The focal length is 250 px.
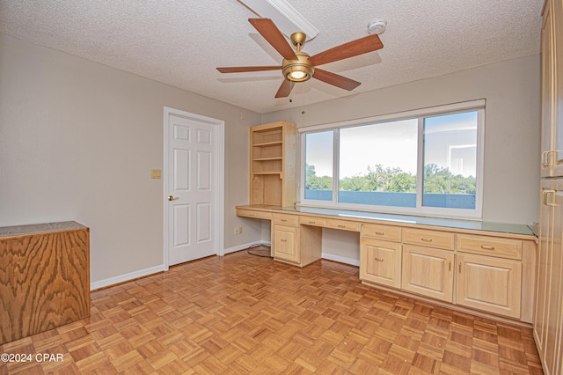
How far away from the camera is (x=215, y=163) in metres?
4.08

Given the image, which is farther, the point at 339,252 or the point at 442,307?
the point at 339,252

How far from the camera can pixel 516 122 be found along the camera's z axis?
2541mm

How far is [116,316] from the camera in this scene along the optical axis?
227 cm

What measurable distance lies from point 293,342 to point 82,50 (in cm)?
331

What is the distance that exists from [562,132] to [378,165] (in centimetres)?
223

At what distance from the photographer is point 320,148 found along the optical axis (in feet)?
13.6

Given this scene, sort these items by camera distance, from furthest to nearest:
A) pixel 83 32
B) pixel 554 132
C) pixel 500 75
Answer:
pixel 500 75 → pixel 83 32 → pixel 554 132

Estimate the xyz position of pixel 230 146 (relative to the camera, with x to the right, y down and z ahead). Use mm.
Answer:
(-846, -684, 4242)

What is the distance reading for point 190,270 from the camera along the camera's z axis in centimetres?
342

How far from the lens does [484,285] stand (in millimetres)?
2268

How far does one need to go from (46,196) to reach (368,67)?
138 inches

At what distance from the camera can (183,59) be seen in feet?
8.66

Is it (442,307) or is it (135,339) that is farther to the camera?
(442,307)

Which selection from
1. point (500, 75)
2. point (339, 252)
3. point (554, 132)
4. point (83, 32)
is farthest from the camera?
point (339, 252)

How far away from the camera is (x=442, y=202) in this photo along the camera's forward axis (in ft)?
9.95

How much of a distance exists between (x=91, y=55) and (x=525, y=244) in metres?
4.40

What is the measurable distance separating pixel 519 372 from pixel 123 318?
9.86ft

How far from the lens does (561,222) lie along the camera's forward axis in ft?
4.34

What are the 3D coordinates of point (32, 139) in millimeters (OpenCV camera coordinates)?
(-2343, -450, 2383)

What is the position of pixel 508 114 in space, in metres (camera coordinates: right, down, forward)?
(2.31, -0.74, 2.58)

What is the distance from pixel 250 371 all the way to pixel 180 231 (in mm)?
2452

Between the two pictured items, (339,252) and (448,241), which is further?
(339,252)
